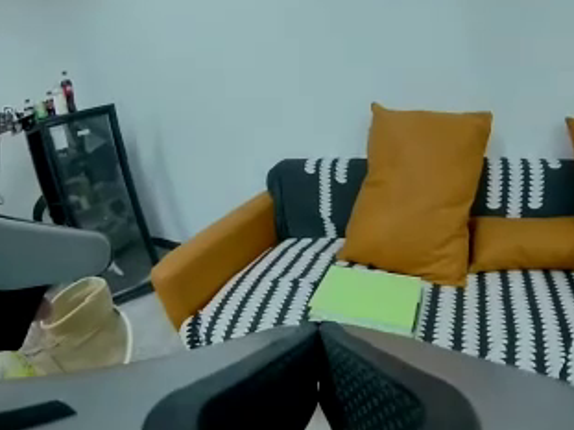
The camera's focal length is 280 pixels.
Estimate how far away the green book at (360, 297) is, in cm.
66.7
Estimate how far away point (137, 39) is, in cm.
127.9
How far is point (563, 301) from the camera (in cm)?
53.7
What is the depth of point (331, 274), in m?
0.72
